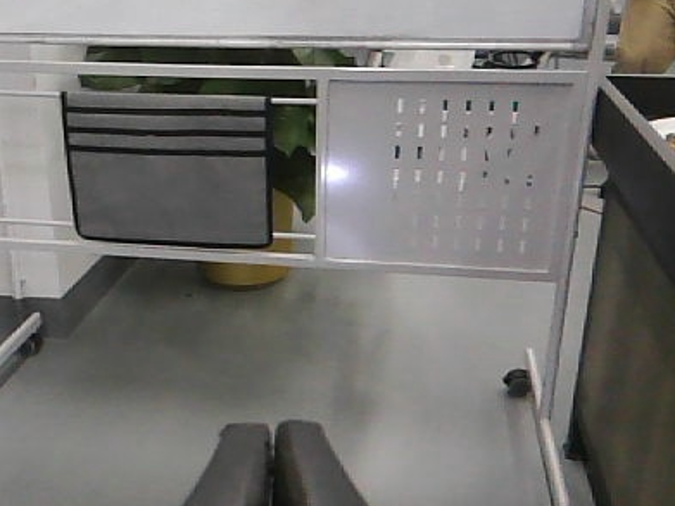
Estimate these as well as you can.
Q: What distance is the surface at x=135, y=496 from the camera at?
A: 160 cm
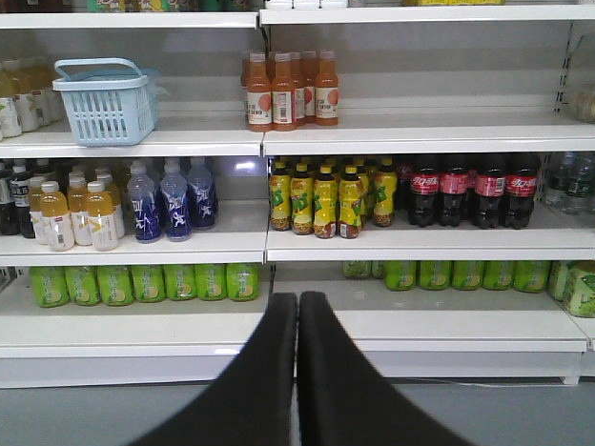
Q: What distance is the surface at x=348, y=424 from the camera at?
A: 7 cm
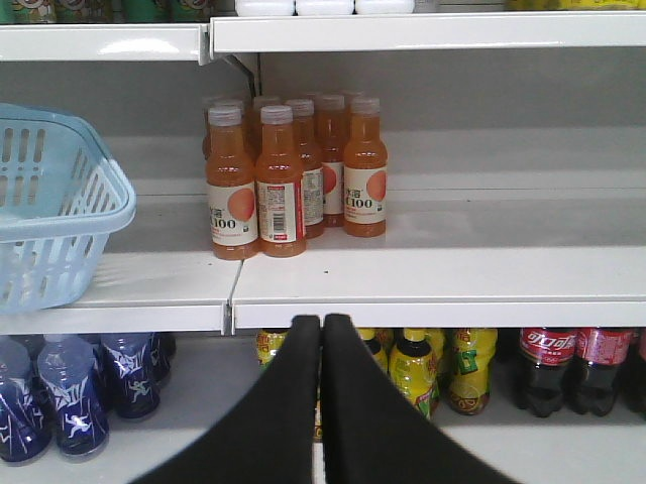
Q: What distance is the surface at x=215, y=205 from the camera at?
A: 65 cm
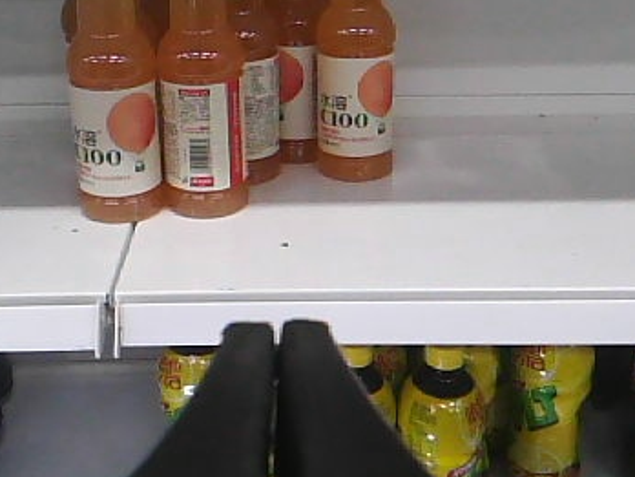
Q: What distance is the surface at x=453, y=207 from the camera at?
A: 70 cm
